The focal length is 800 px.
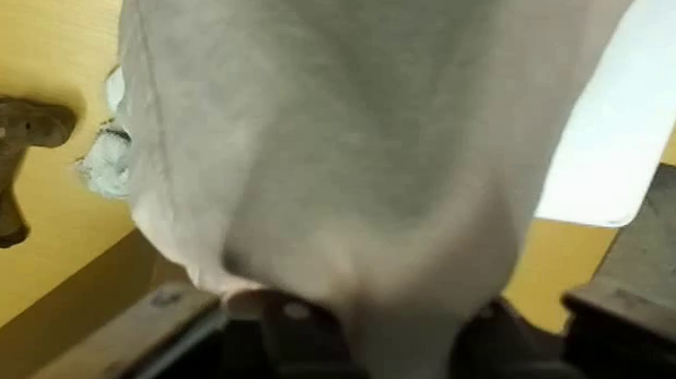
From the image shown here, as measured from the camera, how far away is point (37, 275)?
84.3cm

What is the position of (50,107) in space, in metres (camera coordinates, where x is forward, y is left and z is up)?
(0.739, 0.275, 0.079)

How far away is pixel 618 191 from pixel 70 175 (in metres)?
0.498

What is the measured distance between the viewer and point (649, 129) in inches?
23.10

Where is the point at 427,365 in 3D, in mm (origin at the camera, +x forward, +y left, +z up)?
(140, -15, -30)

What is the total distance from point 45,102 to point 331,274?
0.678 meters

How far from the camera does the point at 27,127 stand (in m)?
0.718

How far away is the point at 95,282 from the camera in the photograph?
77.5cm

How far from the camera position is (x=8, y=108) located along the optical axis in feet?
2.383

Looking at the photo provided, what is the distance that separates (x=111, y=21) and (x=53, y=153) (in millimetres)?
154

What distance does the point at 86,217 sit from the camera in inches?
31.75

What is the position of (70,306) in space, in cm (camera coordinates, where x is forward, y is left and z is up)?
(77.1, 26.6, -11.7)

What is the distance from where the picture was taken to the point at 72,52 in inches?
28.50

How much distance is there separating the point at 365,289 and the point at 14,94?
27.30 inches

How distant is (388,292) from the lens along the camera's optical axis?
13.7 centimetres

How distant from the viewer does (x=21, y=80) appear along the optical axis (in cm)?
73.8

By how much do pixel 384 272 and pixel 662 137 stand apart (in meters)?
0.500

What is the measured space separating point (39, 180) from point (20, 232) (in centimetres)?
6.2
